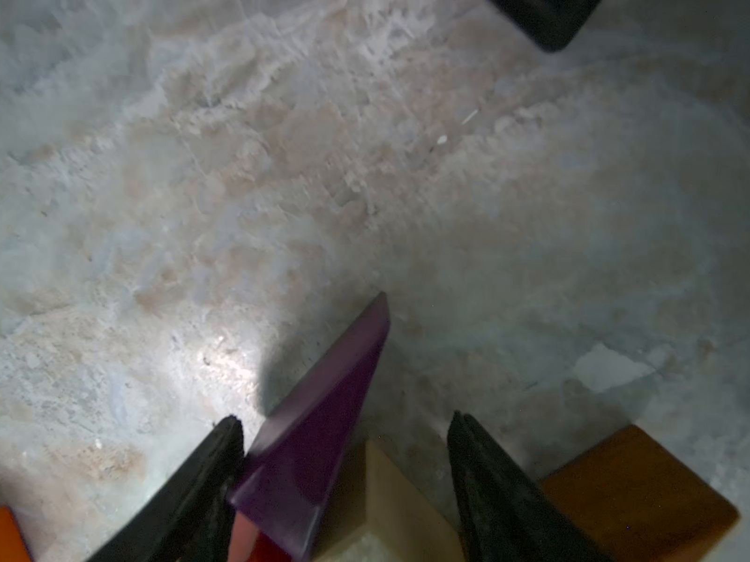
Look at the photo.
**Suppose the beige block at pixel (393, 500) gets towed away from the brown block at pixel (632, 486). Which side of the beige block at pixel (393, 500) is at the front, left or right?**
left

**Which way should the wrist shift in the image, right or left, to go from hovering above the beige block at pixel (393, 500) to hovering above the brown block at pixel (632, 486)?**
right

